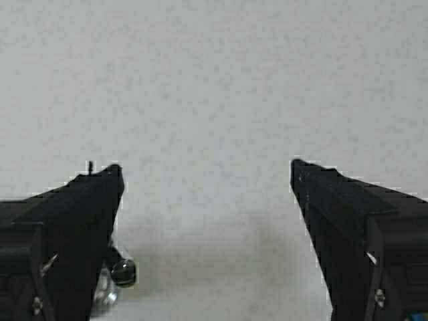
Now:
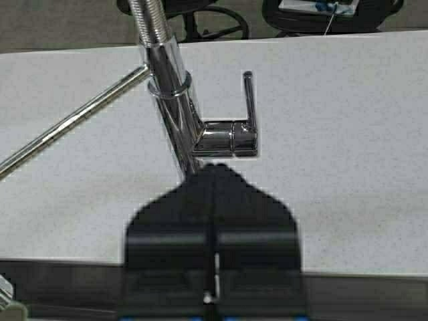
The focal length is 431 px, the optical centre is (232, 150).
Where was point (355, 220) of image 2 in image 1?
[258, 250]
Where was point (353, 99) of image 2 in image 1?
[247, 46]
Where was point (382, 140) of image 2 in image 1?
[291, 111]
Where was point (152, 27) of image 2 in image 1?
out of view
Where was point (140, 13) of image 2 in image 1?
out of view
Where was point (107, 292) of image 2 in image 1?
out of view
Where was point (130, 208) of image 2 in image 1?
out of view
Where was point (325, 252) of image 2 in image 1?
[218, 310]
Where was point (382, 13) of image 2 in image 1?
out of view
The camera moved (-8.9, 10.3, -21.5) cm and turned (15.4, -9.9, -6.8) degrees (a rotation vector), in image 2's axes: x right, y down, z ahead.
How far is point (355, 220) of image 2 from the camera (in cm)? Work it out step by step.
In image 1: (258, 250)
Lens distortion: small
With the camera's turn undone = (258, 250) rotated by (-15.4, 9.9, 6.8) degrees = (320, 396)
Shift in y = 396 - 220 = 176 px
Pixels from centre = 396 - 150 = 246 px
Depth = (focal length * move down - pixels from centre * move ahead) / shift = (431 * 10.3 - 246 * (-21.5)) / 176 = (4439.3 - (-5289)) / 176 = 9728.3 / 176 = 55.3 cm
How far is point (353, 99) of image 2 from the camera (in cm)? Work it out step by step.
In image 1: (247, 46)
Lens distortion: small
With the camera's turn undone = (247, 46) rotated by (-15.4, 9.9, 6.8) degrees = (327, 170)
Shift in y = 170 - 99 = 71 px
Pixels from centre = 170 - 150 = 20 px
Depth = (focal length * move down - pixels from centre * move ahead) / shift = (431 * 10.3 - 20 * (-21.5)) / 71 = (4439.3 - (-430)) / 71 = 4869.3 / 71 = 68.6 cm
